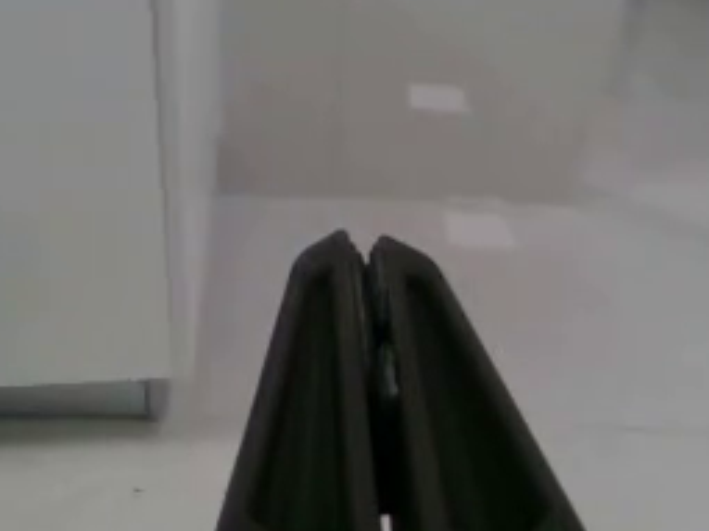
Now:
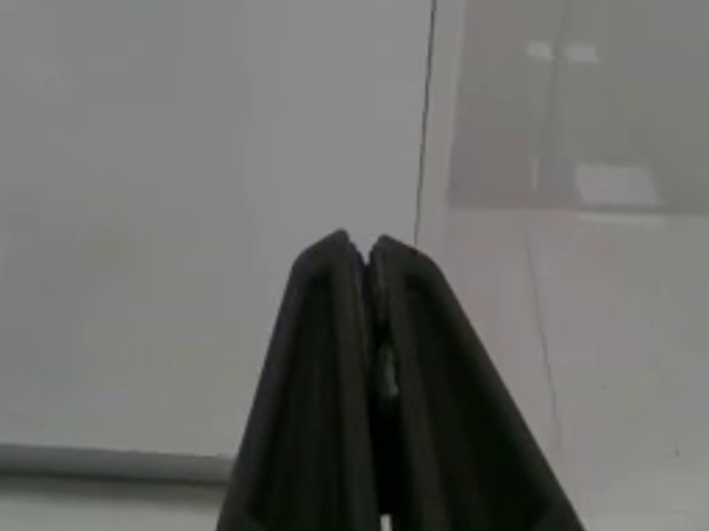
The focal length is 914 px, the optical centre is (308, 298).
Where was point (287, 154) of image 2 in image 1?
[37, 101]
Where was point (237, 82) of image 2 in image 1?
out of view
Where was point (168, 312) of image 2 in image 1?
out of view
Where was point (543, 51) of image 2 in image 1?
[317, 60]
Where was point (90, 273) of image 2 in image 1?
out of view
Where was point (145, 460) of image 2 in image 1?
out of view
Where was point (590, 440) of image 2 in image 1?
hidden
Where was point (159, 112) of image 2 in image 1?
out of view
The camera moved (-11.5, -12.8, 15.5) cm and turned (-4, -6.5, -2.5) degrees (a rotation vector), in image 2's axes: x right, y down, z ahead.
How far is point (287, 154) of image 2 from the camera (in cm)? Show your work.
Match in image 1: (37, 101)
Lens distortion: small
Corrected for the turn = (37, 101) rotated by (4, 6.5, 2.5) degrees = (153, 30)
Shift in x = 153 - 287 = -134 px
Pixels from centre = 153 - 308 = -155 px
Depth = (focal length · move right - pixels from centre · move ahead) / shift = (914 · (-11.5) - (-155) · 15.5) / (-134) = (-10511 - (-2402.5)) / (-134) = -8108.5 / (-134) = 60.5 cm
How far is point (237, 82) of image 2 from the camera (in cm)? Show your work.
Match in image 1: out of view, so can't triangulate
Depth ≈ 56.2 cm
